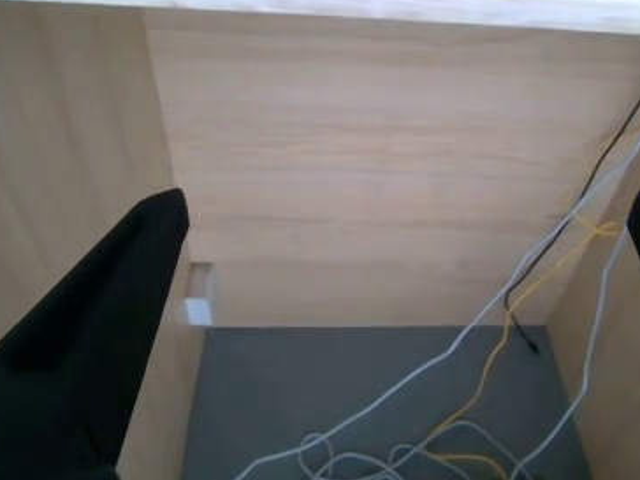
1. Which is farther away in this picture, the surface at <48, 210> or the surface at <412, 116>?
surface at <412, 116>
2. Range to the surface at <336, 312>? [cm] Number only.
119.1
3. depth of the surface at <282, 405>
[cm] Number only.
113.2
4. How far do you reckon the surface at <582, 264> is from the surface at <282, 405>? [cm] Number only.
64.1
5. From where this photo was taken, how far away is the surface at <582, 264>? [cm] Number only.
105.7
